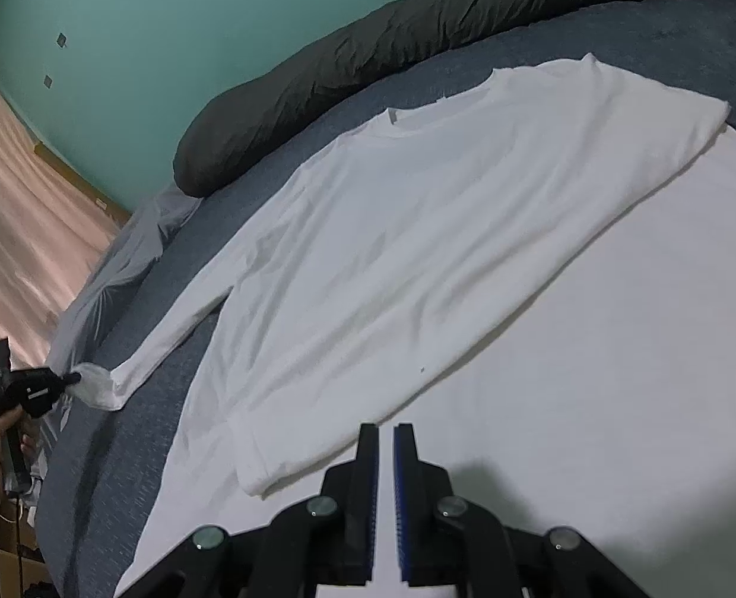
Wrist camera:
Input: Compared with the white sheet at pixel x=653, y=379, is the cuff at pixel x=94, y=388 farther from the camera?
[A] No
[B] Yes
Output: B
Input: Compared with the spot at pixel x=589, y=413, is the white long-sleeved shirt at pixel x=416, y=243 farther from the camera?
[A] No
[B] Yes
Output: B
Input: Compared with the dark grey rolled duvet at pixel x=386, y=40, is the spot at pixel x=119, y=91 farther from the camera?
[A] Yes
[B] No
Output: A
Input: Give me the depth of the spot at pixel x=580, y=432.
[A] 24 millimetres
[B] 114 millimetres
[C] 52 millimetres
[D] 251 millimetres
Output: B
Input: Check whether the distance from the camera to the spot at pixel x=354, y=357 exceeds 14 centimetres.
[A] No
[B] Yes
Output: B
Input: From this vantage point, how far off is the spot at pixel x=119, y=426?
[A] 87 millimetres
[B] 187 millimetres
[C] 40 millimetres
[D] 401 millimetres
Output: D
